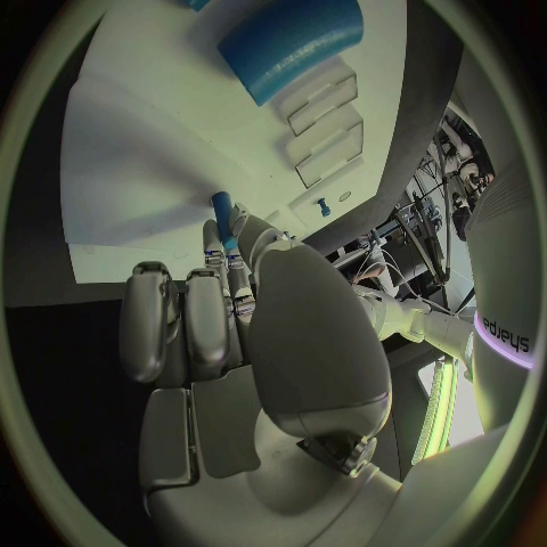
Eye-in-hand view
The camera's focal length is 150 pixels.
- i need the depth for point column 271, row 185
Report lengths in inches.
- Maybe 6 inches.
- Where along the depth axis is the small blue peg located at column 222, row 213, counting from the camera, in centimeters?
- 12 centimeters from the camera.
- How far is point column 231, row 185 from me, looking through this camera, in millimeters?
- 132 millimeters, roughly.
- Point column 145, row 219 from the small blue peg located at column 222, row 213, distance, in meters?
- Estimated: 0.08 meters.
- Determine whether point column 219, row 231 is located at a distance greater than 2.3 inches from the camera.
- yes
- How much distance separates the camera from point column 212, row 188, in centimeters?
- Close to 13 centimeters.
